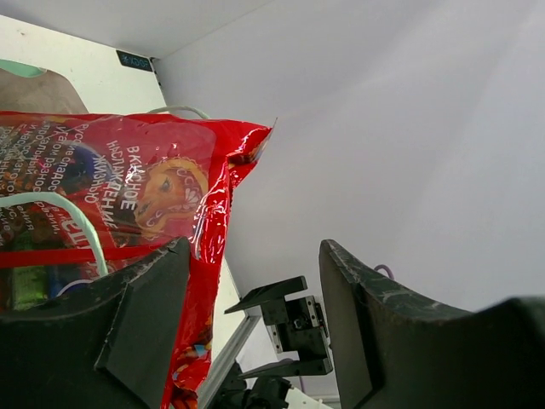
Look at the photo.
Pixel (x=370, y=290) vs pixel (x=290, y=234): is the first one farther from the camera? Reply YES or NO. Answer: NO
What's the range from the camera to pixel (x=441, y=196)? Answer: The distance from the camera to pixel (x=441, y=196) is 0.733 meters.
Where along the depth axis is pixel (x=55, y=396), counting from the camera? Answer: Measured from the camera, pixel (x=55, y=396) is 0.062 meters away.
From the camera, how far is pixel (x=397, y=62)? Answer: The z-distance from the camera to pixel (x=397, y=62) is 0.703 meters.
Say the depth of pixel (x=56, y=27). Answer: Along the camera's viewing axis, pixel (x=56, y=27) is 0.576 meters out.
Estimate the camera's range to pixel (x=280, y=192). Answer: Relative to the camera, pixel (x=280, y=192) sits at a depth of 0.848 meters.
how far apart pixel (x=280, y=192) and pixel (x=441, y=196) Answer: A string stretched from pixel (x=280, y=192) to pixel (x=441, y=196) would measure 0.369 meters.
